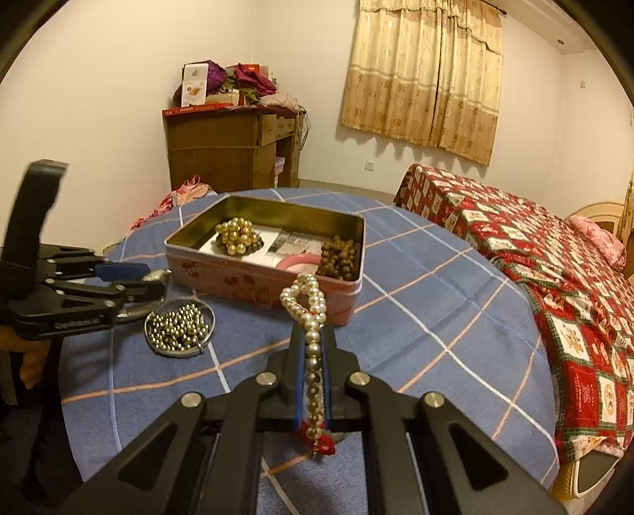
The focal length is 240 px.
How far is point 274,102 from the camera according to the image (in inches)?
51.08

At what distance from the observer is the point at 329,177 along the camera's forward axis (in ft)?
7.46

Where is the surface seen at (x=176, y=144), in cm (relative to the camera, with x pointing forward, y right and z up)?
(111.2, -76.8, 72.3)

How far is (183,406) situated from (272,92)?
1.81 m

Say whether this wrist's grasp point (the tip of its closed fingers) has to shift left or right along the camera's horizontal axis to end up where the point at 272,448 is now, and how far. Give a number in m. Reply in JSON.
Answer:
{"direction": "left", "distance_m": 0.025}

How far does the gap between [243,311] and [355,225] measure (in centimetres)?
18.4

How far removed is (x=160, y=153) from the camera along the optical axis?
1081mm

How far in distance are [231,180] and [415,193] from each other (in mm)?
992

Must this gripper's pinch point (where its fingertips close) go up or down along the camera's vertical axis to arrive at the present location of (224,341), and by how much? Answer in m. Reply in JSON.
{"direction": "down", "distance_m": 0.023}

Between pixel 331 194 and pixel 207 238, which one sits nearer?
pixel 207 238

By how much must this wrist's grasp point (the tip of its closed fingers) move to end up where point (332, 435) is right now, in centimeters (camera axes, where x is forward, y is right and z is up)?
(0.1, 1.3, -7.1)

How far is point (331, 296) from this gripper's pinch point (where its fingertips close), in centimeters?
7.3

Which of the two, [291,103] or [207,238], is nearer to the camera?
[207,238]

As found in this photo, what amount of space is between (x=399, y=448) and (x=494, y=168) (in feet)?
9.04

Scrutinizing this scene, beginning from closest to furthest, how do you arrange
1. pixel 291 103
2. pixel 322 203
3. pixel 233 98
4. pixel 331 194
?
pixel 322 203, pixel 331 194, pixel 233 98, pixel 291 103

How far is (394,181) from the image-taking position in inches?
85.28

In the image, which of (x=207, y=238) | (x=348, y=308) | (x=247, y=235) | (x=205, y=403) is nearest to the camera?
(x=205, y=403)

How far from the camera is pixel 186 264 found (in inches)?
8.55

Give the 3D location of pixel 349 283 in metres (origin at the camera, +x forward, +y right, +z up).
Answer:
(0.191, 0.032, -0.011)

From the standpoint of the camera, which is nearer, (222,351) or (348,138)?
(222,351)

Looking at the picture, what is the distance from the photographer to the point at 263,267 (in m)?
0.20

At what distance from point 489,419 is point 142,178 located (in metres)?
1.49

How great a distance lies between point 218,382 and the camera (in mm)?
156

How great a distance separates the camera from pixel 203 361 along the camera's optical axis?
169mm

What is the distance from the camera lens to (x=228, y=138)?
3.509ft

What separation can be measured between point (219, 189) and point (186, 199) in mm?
247

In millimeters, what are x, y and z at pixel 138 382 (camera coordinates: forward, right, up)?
(136, -130, -86)
